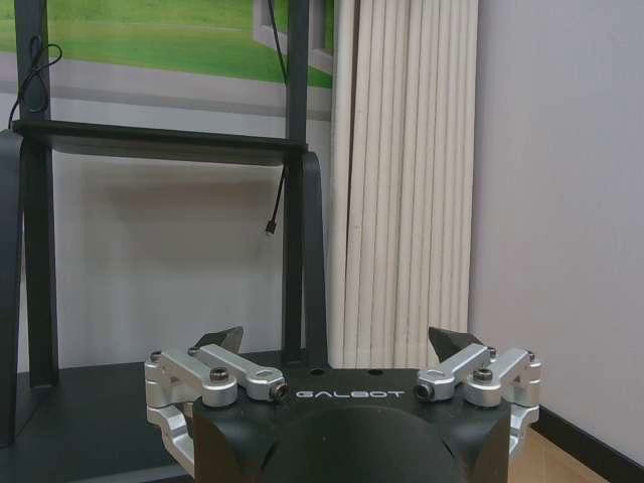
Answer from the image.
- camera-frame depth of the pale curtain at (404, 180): 0.96 m
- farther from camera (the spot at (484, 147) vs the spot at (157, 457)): the spot at (484, 147)
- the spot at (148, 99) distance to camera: 0.92 m
